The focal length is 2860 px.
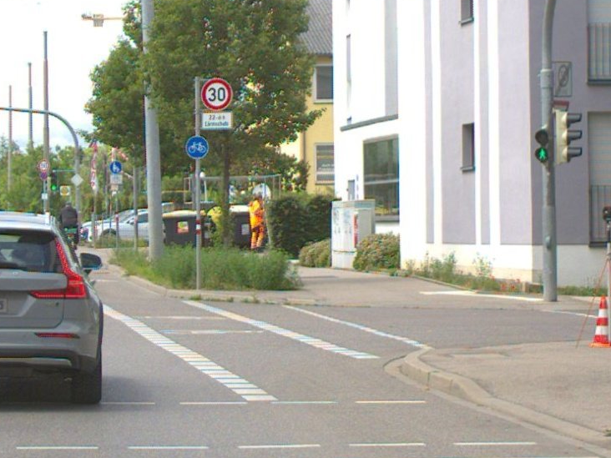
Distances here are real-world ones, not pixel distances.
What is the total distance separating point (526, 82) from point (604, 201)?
3.41 metres

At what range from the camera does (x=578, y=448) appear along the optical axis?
61.6ft

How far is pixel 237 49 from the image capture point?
56602 millimetres

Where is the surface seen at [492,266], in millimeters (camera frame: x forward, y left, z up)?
(56339, -3663, -729)

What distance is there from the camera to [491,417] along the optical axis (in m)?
21.4

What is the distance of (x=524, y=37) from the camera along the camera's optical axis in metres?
53.1

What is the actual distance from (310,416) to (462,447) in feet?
10.2

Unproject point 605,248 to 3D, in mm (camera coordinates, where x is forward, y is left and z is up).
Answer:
(50688, -5267, -343)

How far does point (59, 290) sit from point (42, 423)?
3.39 ft

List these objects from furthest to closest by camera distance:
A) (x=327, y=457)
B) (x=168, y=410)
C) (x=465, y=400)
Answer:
(x=465, y=400) → (x=168, y=410) → (x=327, y=457)

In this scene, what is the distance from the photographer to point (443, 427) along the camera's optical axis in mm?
20705

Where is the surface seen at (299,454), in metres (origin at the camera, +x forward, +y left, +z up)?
(18.29, 0.04, -1.43)

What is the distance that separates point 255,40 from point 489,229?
6.05 meters

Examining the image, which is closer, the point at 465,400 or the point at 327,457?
the point at 327,457

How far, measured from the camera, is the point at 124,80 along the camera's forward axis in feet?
253

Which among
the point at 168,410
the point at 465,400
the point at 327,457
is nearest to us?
the point at 327,457

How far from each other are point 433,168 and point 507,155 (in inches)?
315

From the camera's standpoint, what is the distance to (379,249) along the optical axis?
221 feet

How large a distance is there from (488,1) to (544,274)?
7130 mm

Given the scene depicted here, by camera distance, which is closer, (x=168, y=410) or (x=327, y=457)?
(x=327, y=457)

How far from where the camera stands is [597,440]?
1923cm

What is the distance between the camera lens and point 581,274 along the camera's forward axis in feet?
166
